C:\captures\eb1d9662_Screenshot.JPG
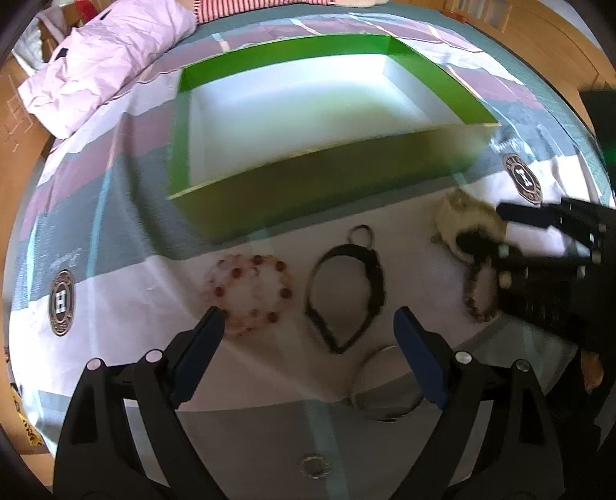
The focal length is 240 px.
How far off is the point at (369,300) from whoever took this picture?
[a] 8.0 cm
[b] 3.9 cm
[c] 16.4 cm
c
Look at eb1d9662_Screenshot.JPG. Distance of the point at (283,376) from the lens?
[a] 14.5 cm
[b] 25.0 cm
a
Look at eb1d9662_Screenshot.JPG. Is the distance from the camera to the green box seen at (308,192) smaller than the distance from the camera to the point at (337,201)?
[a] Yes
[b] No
a
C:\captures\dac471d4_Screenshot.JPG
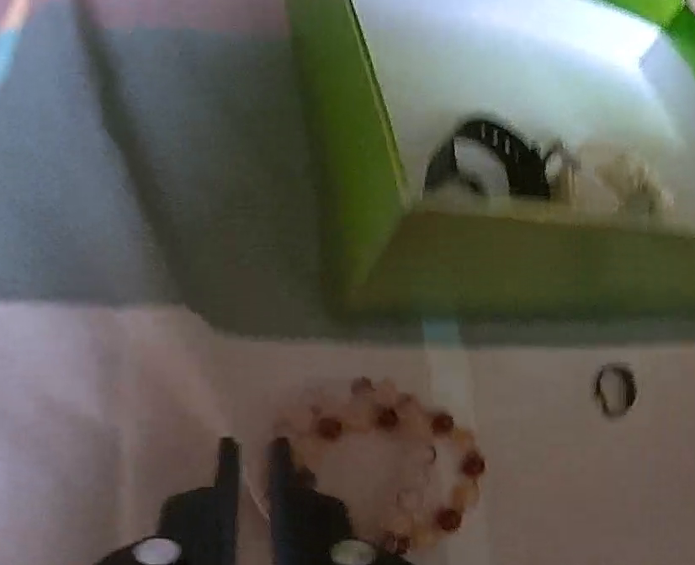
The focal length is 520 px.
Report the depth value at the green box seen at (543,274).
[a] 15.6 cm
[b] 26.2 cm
a
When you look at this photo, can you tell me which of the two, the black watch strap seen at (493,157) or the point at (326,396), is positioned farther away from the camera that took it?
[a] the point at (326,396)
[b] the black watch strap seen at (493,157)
b
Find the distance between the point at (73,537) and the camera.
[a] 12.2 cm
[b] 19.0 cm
a
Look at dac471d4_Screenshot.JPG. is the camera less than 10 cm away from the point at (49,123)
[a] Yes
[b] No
b
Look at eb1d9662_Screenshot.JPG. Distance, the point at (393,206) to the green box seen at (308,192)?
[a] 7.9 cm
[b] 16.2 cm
a
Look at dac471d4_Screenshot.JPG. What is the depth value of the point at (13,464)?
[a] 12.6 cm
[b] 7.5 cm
a
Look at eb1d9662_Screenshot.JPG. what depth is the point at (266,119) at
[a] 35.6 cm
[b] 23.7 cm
b
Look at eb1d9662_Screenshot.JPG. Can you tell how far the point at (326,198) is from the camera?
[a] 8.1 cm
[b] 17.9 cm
b
